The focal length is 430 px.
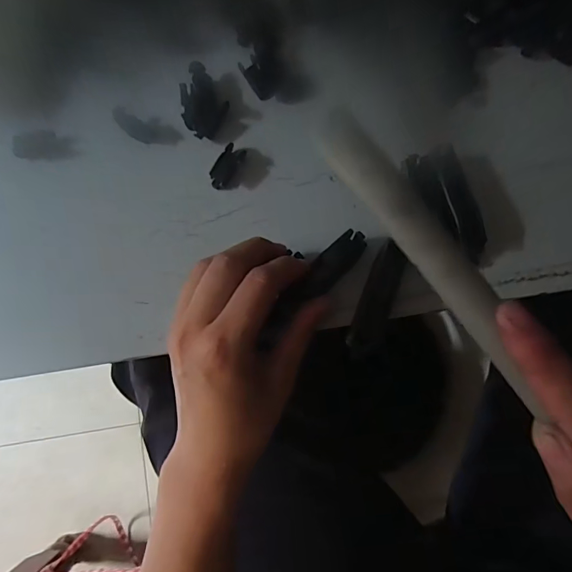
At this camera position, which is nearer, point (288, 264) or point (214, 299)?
point (214, 299)

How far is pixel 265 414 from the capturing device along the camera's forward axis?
223mm

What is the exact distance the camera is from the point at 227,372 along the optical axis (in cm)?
20.2

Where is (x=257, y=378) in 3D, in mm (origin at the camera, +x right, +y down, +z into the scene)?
(-15, 48, 219)

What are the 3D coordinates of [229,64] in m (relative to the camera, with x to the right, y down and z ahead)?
(-0.038, -0.148, 0.285)

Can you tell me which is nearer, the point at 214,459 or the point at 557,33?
the point at 214,459

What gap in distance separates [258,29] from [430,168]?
0.150 m

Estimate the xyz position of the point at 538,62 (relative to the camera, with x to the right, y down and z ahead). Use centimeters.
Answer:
(16.7, -14.7, 28.1)

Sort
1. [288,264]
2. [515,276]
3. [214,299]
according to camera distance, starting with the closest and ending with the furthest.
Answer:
[214,299], [288,264], [515,276]

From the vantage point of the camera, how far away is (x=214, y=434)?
21.3 cm

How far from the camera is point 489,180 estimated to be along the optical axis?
0.870ft

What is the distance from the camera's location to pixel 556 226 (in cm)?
26.7

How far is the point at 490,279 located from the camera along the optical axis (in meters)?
0.262

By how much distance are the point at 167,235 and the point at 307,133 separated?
4.46 inches

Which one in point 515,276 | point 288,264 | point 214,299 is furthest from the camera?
point 515,276

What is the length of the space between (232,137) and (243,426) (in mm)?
180

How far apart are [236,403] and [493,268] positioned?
0.573 ft

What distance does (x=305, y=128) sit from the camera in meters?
0.281

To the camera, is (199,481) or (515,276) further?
(515,276)

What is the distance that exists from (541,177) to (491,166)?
3.3 centimetres

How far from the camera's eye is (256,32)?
28.6 centimetres

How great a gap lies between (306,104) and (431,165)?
0.092 metres

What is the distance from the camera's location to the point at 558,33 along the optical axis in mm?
283
